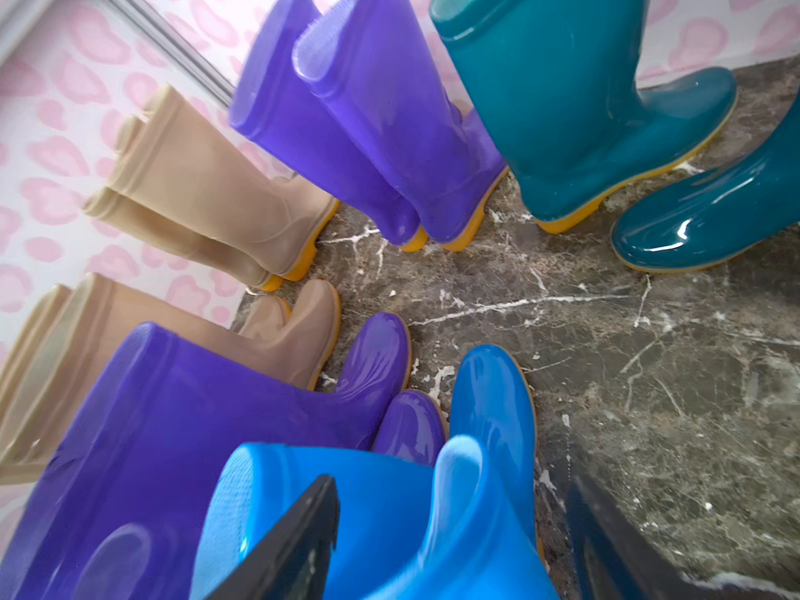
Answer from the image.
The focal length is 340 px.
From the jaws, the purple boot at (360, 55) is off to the left as seen in the photo.
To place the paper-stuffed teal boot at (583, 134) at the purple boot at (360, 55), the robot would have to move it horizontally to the left in the image.
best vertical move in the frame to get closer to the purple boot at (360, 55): up
